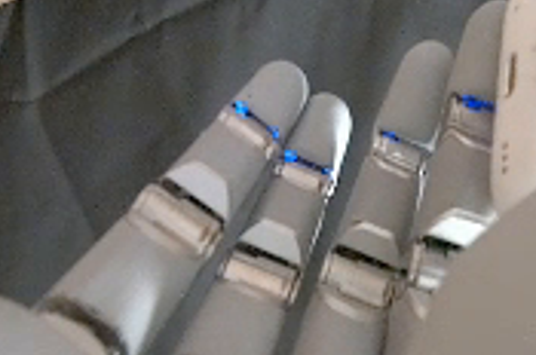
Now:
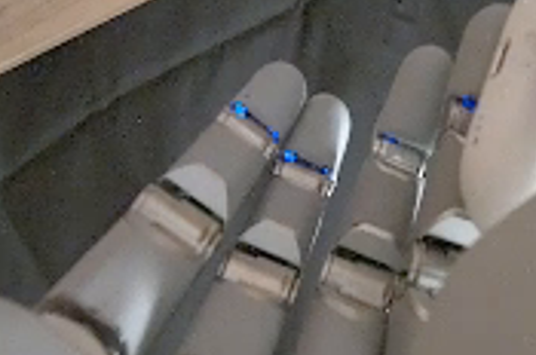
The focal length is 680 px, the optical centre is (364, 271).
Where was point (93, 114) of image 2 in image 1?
[136, 36]
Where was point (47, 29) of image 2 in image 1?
out of view
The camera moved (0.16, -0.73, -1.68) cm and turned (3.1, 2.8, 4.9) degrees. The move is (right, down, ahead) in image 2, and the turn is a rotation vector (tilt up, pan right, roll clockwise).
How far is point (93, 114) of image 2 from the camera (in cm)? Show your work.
Match in image 1: (136, 36)
Lens distortion: small, but non-square pixels can throw off triangulation
Depth ~ 51.5 cm
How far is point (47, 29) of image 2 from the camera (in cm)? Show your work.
Match in image 1: out of view, so can't triangulate
Depth ~ 46.6 cm
